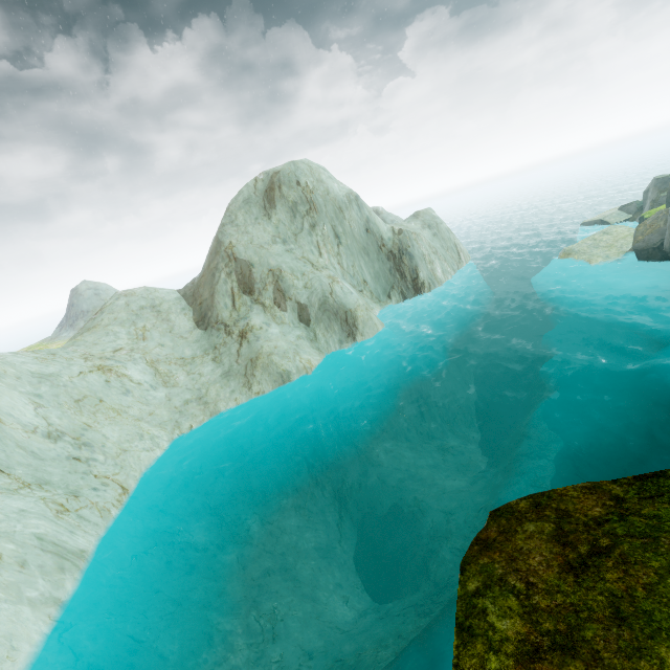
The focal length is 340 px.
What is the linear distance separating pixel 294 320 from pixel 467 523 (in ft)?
49.8

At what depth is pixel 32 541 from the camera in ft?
34.2

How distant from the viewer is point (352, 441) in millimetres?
19375

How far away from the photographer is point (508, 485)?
14227 mm

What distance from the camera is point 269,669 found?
448 inches

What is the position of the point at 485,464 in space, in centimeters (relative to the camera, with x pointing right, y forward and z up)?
(856, 1909, -737)

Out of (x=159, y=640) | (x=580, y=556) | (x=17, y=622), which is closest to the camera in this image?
(x=580, y=556)

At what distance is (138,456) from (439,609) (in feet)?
46.0

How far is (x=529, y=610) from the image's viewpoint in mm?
2758

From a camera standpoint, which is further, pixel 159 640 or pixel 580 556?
pixel 159 640

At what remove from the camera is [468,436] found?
23812mm

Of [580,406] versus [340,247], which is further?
[340,247]

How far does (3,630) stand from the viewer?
8688 millimetres

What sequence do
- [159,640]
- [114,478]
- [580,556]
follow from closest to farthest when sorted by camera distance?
[580,556], [159,640], [114,478]

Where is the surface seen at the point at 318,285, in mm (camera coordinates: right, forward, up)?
(-1143, 23594, 3502)

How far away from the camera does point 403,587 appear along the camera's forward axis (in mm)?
14766

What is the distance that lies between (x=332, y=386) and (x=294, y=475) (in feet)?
17.7

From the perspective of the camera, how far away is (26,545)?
403 inches

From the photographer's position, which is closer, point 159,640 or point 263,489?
point 159,640

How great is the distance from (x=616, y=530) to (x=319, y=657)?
1355 cm

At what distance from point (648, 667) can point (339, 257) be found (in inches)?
1055

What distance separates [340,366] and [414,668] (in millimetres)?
14449

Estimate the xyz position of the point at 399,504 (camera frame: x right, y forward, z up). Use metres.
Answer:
(3.21, 16.70, -8.43)
